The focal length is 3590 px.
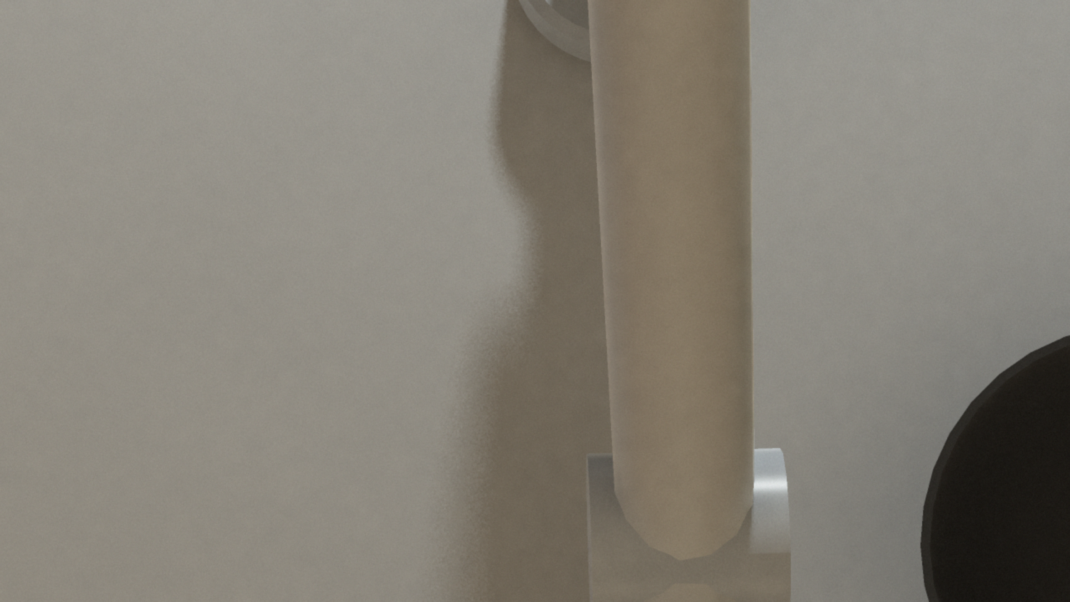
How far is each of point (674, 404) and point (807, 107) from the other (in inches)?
8.68

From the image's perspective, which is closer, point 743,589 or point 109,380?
point 743,589

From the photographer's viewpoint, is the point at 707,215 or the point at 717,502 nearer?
the point at 707,215

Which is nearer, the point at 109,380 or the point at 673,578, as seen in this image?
the point at 673,578

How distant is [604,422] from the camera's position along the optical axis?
1.192 metres

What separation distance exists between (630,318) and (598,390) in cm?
20.1

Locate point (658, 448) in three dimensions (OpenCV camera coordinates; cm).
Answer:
(3.5, 4.2, 103.0)

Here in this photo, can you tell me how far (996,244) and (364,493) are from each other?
227 millimetres

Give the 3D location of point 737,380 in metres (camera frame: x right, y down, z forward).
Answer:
(0.057, 0.022, 1.017)

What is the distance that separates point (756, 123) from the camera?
120.5 cm

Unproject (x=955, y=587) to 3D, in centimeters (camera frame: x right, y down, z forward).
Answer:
(13.6, 9.3, 115.9)

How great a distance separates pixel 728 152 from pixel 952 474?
24.3 cm

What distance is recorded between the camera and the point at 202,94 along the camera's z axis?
1205 millimetres

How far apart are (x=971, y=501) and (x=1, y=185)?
33.9cm

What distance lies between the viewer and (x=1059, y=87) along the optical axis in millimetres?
1207

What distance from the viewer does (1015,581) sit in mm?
1180

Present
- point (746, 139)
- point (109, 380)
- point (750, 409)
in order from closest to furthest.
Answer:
point (746, 139) < point (750, 409) < point (109, 380)

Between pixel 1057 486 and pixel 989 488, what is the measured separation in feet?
0.085

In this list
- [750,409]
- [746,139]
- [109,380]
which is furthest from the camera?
[109,380]

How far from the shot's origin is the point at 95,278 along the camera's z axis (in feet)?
3.928

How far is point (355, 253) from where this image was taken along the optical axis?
1199 millimetres

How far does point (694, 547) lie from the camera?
106.3 centimetres

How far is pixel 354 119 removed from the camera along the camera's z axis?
47.41 inches
